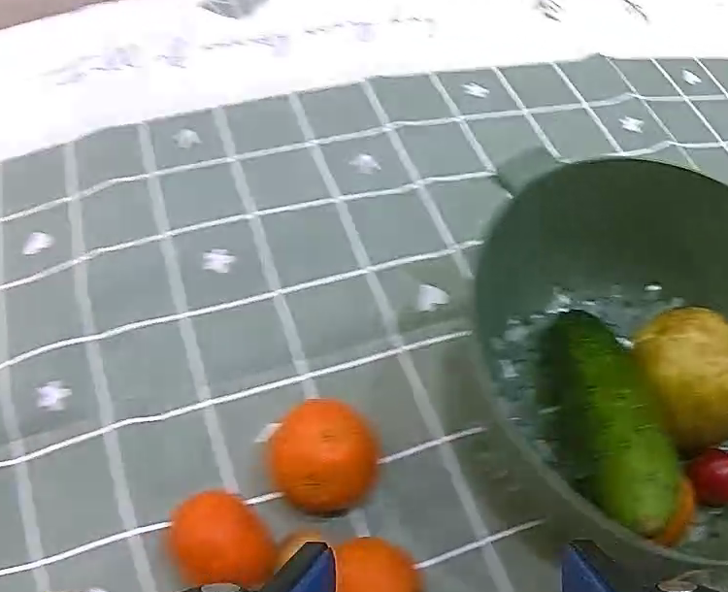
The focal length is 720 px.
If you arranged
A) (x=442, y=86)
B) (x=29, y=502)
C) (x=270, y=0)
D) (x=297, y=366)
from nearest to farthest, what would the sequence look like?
(x=29, y=502), (x=297, y=366), (x=442, y=86), (x=270, y=0)

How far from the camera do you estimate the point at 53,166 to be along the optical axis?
396mm

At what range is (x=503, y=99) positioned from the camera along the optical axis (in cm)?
45.9

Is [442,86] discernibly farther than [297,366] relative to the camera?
Yes

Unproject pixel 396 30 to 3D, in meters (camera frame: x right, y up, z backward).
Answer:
(0.019, 0.189, -0.491)

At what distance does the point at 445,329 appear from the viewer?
0.352 metres

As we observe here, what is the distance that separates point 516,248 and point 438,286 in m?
0.057

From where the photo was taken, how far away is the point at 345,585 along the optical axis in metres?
0.247

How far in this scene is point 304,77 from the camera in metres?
0.454

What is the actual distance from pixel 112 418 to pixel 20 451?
0.047 meters

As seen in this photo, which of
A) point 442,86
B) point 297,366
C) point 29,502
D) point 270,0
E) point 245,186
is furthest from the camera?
point 270,0

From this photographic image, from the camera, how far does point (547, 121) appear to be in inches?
17.75

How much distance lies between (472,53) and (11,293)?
33.4 centimetres

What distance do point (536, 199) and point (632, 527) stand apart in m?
0.153

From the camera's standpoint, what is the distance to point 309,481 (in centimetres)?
27.6

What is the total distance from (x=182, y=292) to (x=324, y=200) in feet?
0.306

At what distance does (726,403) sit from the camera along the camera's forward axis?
0.286 metres

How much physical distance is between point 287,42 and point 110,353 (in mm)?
255

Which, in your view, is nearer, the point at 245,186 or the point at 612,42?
the point at 245,186

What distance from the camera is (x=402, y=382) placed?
0.333 meters

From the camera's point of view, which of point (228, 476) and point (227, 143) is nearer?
point (228, 476)

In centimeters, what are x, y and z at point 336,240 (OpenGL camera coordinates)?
(-1.5, 2.9, -37.8)

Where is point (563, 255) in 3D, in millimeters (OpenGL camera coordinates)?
(99, 21, -352)
